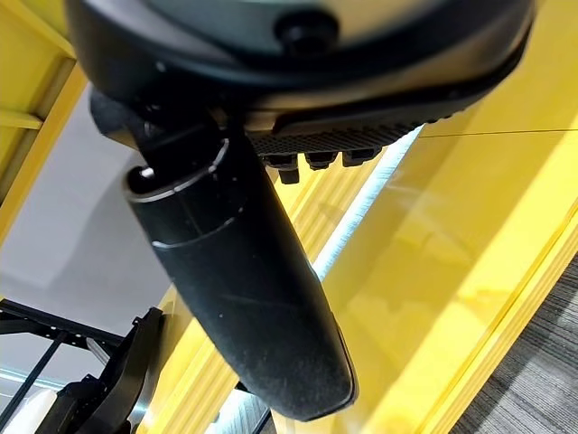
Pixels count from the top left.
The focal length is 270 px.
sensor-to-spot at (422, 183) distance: 24.5 inches.
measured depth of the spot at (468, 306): 17.4 inches.
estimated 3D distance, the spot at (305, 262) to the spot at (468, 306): 19.4 inches.
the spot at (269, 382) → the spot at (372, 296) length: 22.3 inches.
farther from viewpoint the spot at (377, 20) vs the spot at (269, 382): The spot at (269, 382).
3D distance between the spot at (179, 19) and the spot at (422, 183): 26.3 inches.
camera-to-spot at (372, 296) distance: 23.2 inches.
